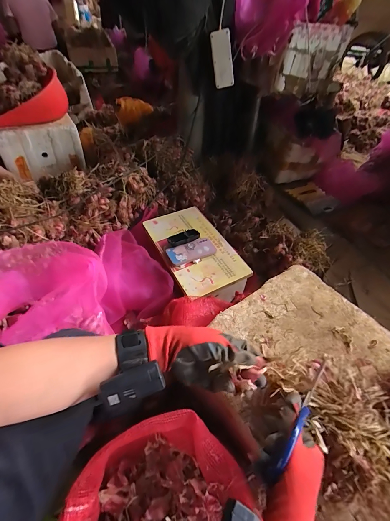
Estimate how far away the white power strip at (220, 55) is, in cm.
104.3
